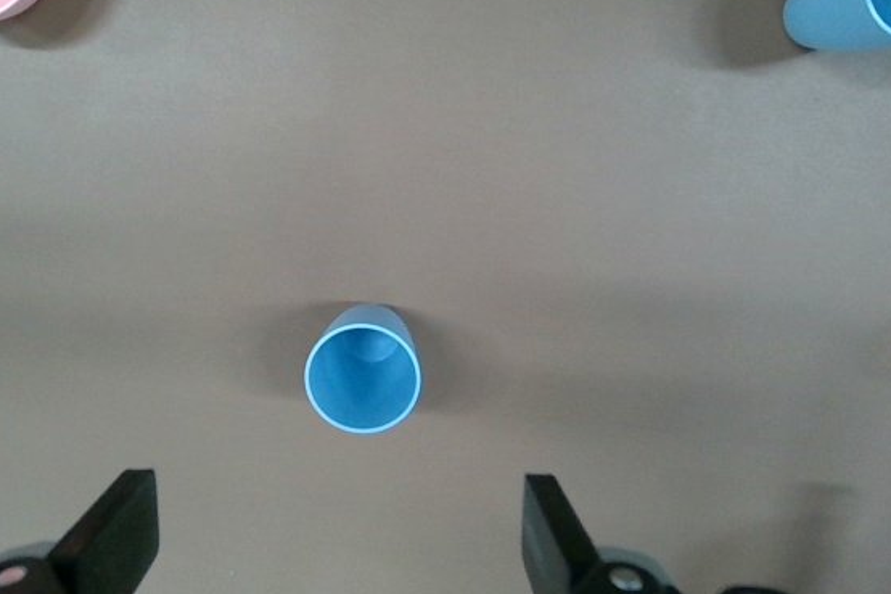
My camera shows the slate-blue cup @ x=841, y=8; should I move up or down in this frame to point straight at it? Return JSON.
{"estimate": "up"}

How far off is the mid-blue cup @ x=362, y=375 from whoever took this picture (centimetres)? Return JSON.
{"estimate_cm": 50.8}

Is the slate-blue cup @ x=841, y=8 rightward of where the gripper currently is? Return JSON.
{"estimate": true}

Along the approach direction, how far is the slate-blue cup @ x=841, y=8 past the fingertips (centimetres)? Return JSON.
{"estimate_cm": 25.3}

